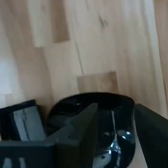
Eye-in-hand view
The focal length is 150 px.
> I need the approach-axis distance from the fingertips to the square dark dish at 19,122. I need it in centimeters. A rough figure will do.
Around 5 centimeters.
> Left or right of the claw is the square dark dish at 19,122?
Left.
